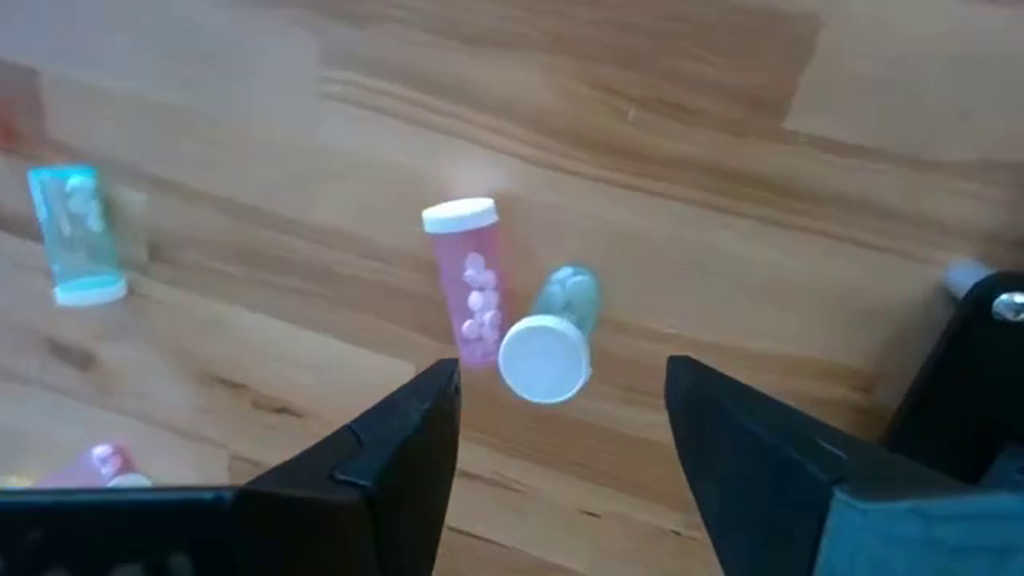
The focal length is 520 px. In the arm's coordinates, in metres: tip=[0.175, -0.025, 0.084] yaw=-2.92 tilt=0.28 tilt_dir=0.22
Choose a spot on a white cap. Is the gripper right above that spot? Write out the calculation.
White cap: at (546, 349)
Going straight down, the gripper lands at: (625, 251)
Error right in the image ≈ -0.015 m
Error up in the image ≈ -0.012 m
Image right, in the arm's axes = (cos(yaw), sin(yaw)) = (cos(-2.92), sin(-2.92)) = (-0.976, -0.220)
Image up, in the arm's axes = (-sin(yaw), cos(yaw)) = (0.220, -0.976)
Move = error right × image right + error up × image up = -0.015 × (-0.976, -0.220) + (-0.012) × (0.220, -0.976) = (0.012, 0.015) m
Goal = tip + move = (0.175, -0.025) + (0.012, 0.015) = (0.187, -0.010) m
Length of the move = √(0.012² + 0.015²) = 0.019 m
Lined up (within 0.02 m)? 0.019 < 0.02, so yes
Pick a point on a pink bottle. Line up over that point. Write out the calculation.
Pink bottle: at (460, 221)
Going straight down, the gripper lands at: (625, 251)
Error right in the image ≈ -0.062 m
Error up in the image ≈ 0.011 m
Image right, in the arm's axes = (cos(yaw), sin(yaw)) = (cos(-2.92), sin(-2.92)) = (-0.976, -0.220)
Image up, in the arm's axes = (-sin(yaw), cos(yaw)) = (0.220, -0.976)
Move = error right × image right + error up × image up = -0.062 × (-0.976, -0.220) + 0.011 × (0.220, -0.976) = (0.063, 0.003) m
Goal = tip + move = (0.175, -0.025) + (0.063, 0.003) = (0.238, -0.022) m
Length of the move = √(0.063² + 0.003²) = 0.063 m
Lined up before the move (within 0.02 m)? 0.063 ≥ 0.02, so no
